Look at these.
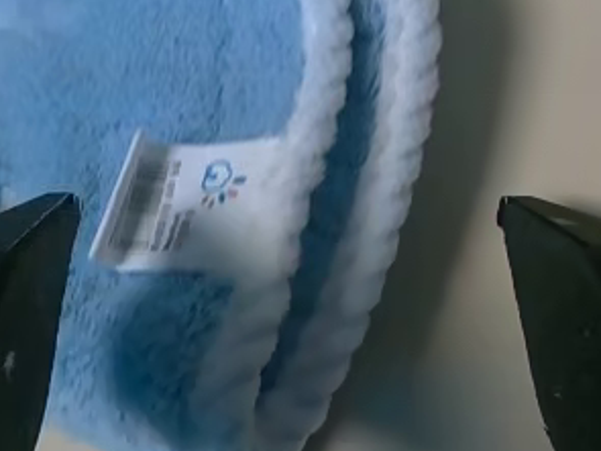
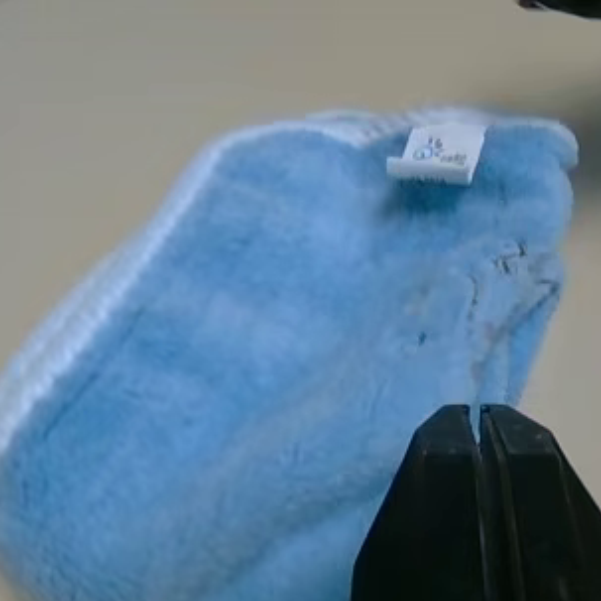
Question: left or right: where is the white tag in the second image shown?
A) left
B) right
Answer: B

